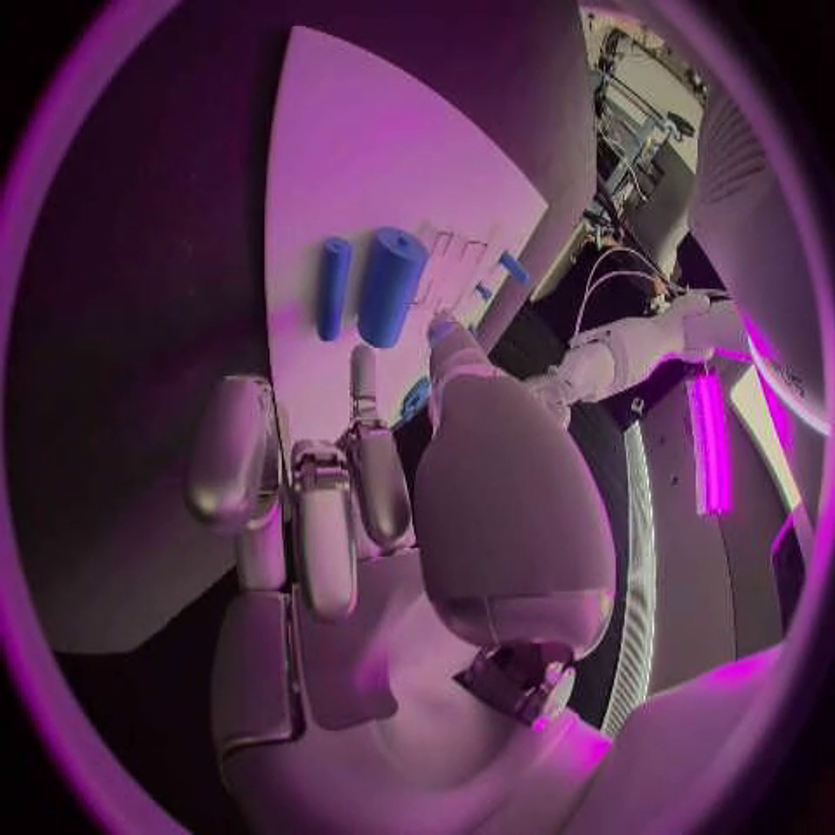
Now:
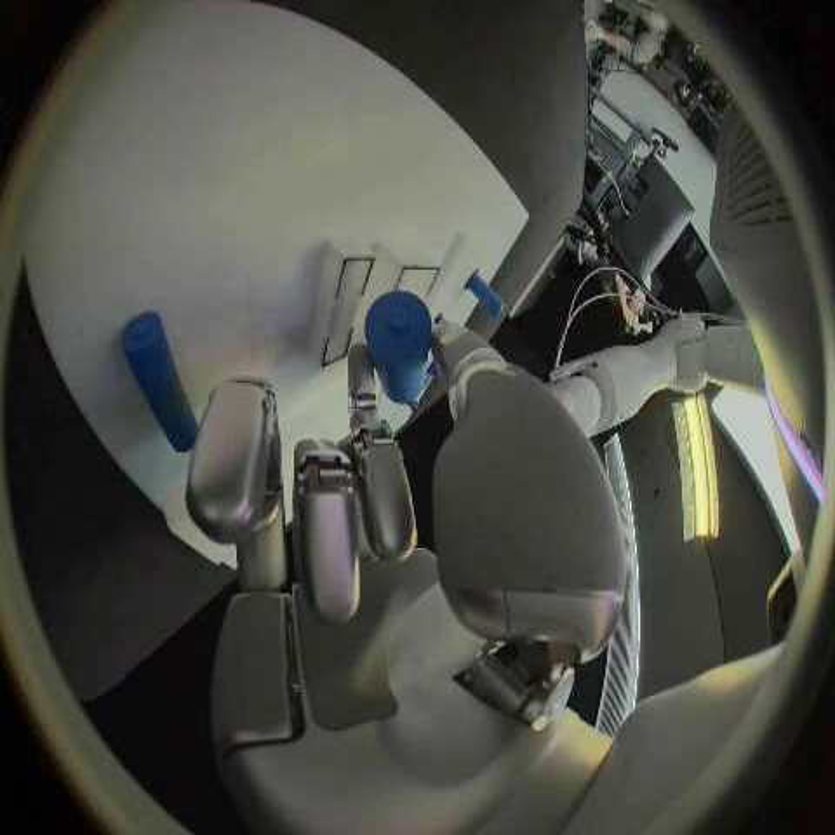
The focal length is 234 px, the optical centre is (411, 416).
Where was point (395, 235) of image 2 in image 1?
[458, 221]
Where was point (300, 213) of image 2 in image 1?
[414, 201]
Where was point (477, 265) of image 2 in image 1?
[507, 245]
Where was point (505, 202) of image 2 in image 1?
[526, 195]
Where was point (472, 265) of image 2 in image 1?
[503, 245]
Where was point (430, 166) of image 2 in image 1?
[481, 176]
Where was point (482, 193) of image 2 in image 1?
[512, 191]
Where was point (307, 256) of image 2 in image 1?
[413, 228]
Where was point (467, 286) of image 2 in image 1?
[500, 261]
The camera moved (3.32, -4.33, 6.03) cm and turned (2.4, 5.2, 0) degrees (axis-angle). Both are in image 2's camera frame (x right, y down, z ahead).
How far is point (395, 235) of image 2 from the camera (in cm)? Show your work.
In image 1: (458, 221)
Lens distortion: too large to triangulate
Depth by eye ≈ 11.7 cm
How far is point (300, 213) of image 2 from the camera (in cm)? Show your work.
In image 1: (414, 201)
Lens distortion: too large to triangulate
Depth by eye ≈ 7.1 cm
